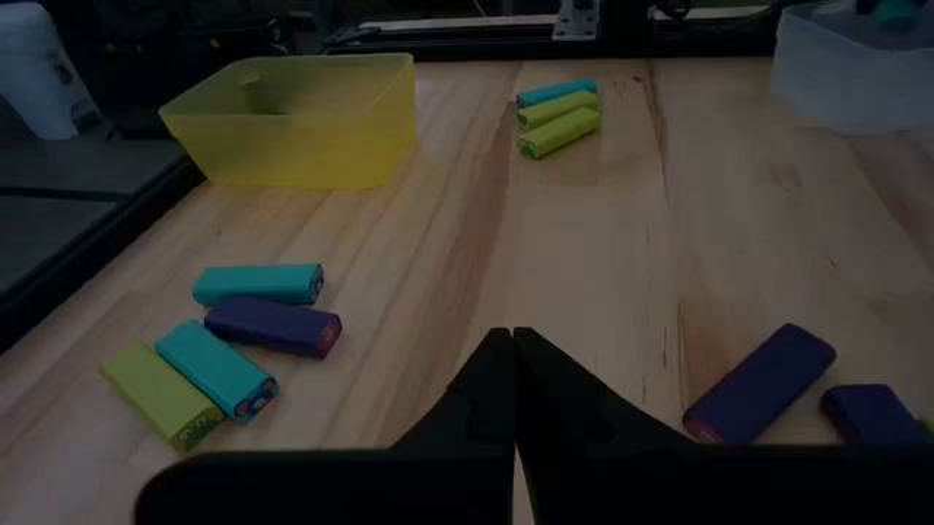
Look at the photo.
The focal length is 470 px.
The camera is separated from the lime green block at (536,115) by sixteen inches.
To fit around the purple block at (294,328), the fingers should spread one inch.
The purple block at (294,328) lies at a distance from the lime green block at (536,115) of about eleven inches.
